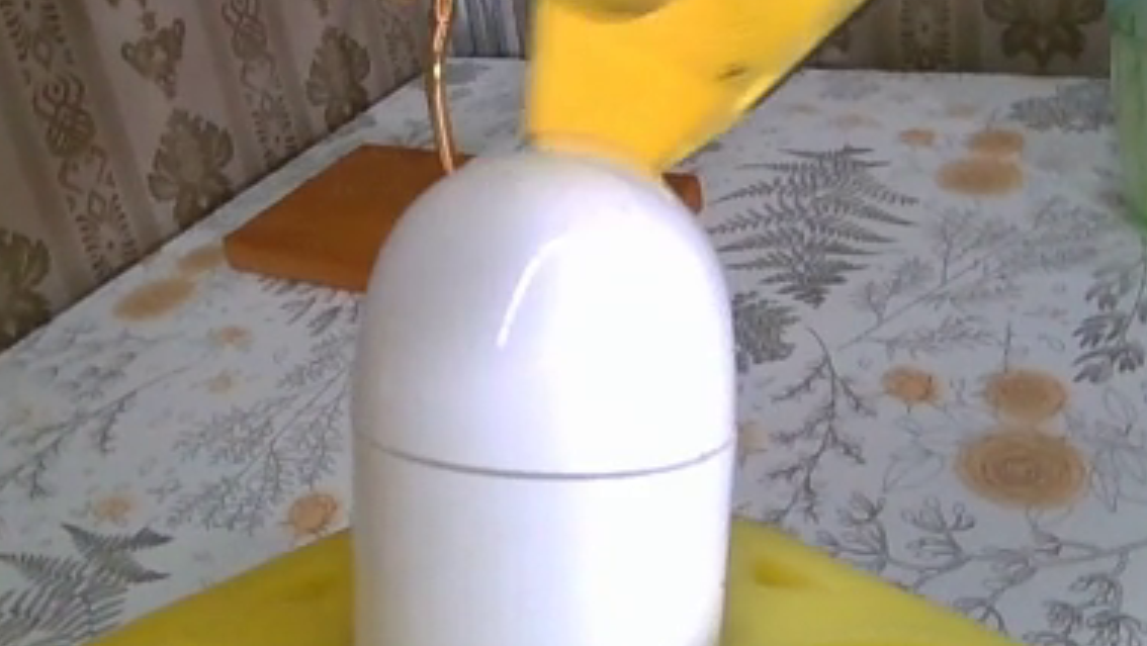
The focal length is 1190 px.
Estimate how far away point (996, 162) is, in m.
0.58
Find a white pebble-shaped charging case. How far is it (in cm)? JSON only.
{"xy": [544, 492], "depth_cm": 5.6}
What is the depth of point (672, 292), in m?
0.06
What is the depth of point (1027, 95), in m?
0.65
